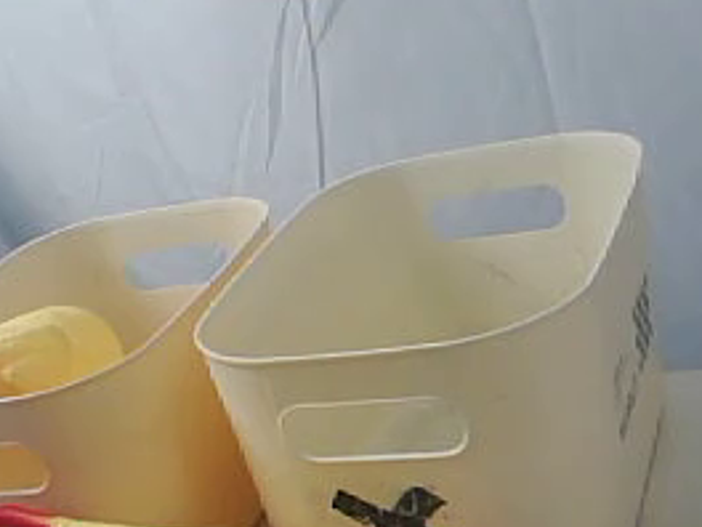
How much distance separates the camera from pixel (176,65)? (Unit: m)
0.942

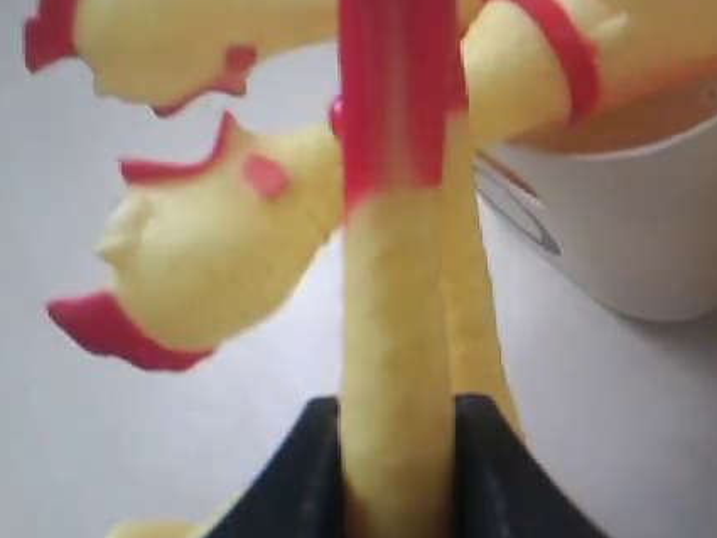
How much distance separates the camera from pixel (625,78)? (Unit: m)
0.230

